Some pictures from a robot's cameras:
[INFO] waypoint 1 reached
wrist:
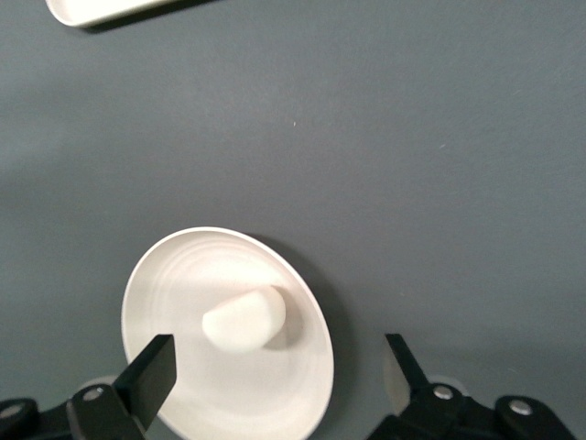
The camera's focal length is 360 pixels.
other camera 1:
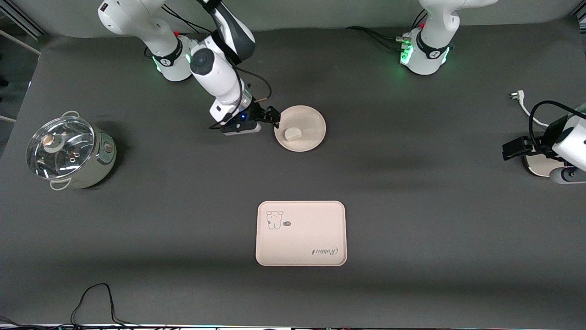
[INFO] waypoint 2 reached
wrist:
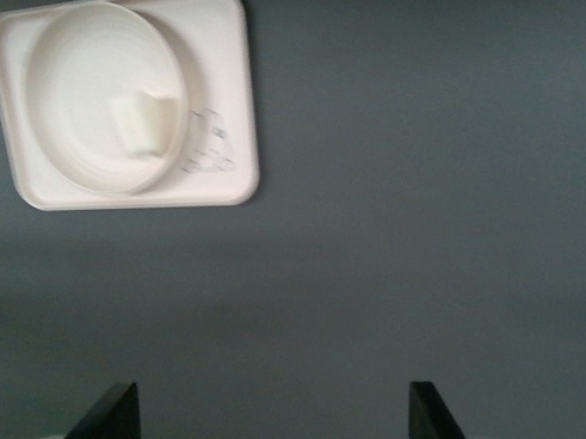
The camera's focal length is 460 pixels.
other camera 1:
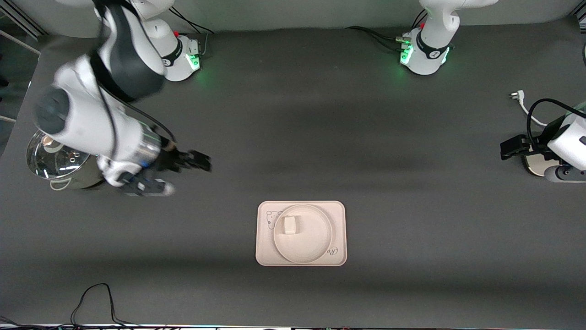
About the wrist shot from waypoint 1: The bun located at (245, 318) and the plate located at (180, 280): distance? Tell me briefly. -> They're about 79 millimetres apart.
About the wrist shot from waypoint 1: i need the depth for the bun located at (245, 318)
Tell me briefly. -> Roughly 273 millimetres from the viewpoint.
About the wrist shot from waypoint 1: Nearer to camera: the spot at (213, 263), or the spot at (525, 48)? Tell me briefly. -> The spot at (525, 48), it seems.
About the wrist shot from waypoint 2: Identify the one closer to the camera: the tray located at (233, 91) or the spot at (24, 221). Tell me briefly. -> The tray located at (233, 91) sits closer.
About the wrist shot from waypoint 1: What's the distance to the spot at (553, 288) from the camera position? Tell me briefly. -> 227 millimetres.
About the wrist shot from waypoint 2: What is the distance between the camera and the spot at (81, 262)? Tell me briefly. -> Its depth is about 563 millimetres.
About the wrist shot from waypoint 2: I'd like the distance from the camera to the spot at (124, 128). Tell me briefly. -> 512 millimetres from the camera.
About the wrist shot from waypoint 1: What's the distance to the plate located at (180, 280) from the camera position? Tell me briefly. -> Close to 313 millimetres.
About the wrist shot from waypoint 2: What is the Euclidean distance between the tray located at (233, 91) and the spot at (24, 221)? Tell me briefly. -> Somewhere around 318 millimetres.
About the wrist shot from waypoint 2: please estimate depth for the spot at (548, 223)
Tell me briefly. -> It's 431 millimetres away.
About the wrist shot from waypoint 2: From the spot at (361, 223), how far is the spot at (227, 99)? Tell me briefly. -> approx 187 millimetres
